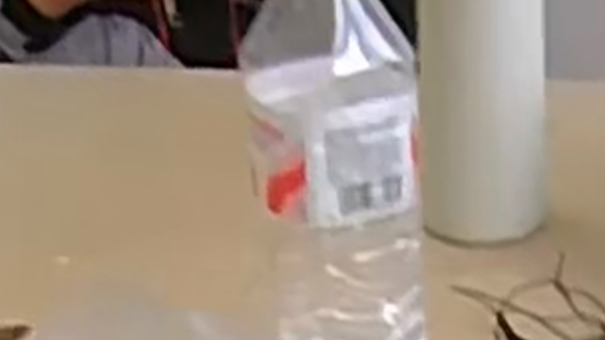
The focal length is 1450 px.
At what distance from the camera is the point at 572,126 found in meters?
1.195

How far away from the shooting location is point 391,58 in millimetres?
593

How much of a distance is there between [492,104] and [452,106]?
0.023m

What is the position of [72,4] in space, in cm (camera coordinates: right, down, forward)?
(-20.3, -14.6, 131.8)

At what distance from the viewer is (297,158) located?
0.573 metres

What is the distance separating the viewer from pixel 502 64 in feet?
2.514

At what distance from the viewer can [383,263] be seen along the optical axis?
0.620 meters

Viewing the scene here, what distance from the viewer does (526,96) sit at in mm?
783

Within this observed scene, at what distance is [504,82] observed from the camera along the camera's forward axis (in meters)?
0.772

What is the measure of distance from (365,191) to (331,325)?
78 millimetres

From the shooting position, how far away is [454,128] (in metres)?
0.787

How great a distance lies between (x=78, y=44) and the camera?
1.418 m

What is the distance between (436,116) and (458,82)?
2.8cm

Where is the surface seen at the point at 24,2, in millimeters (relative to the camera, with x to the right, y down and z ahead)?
(-248, -149, 1334)

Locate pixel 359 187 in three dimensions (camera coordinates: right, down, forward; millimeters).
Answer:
(23, 7, 580)
